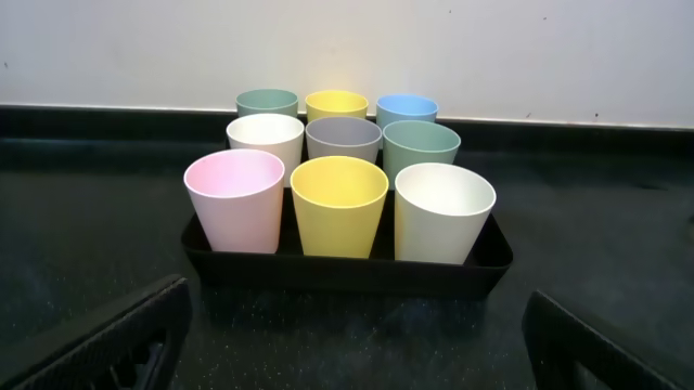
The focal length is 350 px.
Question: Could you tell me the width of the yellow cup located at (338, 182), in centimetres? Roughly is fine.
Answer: Roughly 6 centimetres.

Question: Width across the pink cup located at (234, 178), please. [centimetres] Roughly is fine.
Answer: Around 7 centimetres, I'd say.

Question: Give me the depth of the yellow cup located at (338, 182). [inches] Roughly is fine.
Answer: Roughly 12 inches from the viewpoint.

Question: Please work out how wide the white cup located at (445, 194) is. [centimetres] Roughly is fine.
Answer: It's about 6 centimetres across.

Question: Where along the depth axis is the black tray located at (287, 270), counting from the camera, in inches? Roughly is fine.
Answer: It's roughly 11 inches from the lens.

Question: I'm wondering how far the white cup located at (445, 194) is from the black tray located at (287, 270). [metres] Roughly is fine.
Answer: Just about 0.14 metres.

